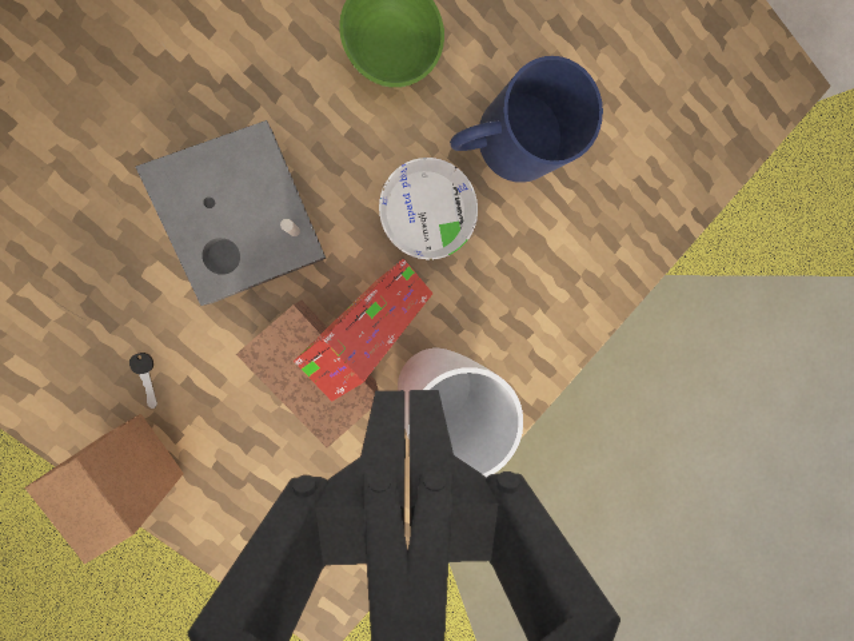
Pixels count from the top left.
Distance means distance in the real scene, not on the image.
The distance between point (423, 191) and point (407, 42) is 12.9cm.
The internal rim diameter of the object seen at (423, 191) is 8.4cm.
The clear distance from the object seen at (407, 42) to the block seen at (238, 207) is 8.3cm.
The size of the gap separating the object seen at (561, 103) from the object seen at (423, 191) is 1.1cm.
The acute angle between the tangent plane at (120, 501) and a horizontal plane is 90°.
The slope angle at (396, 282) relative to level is 48°.
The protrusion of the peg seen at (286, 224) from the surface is 5.2cm.
